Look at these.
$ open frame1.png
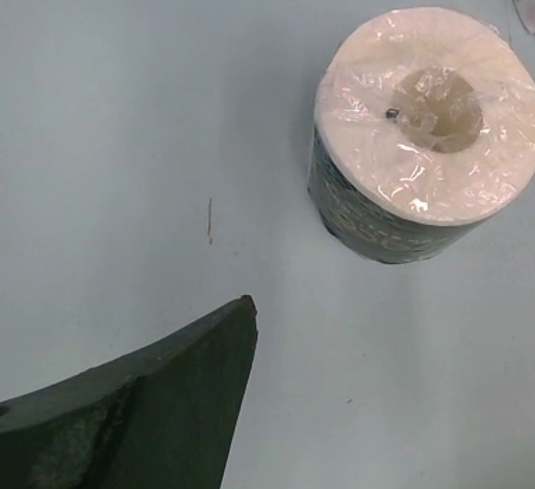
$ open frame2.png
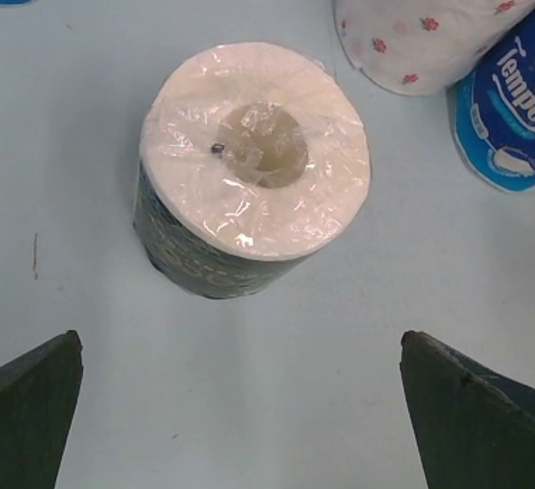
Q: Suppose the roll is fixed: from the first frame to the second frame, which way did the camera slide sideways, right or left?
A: right
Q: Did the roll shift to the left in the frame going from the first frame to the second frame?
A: yes
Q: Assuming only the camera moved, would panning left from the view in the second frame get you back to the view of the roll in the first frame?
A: yes
